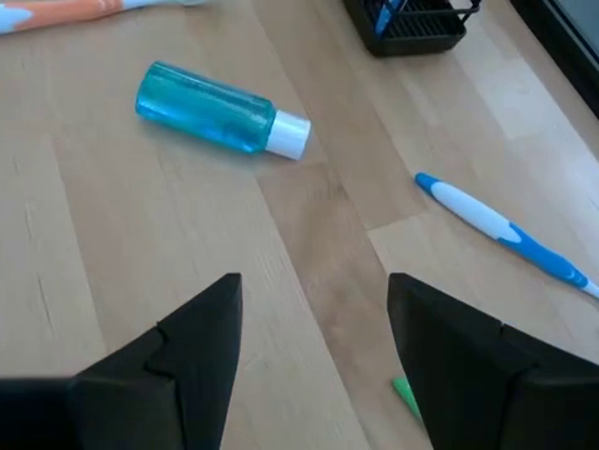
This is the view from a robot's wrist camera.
At full length, the small teal tube measures close to 8.9 centimetres.
Depth-wise, of the basket and the blue toothbrush at x=466, y=206, the nearer is the blue toothbrush.
The estimated width of the small teal tube is 3.1 centimetres.
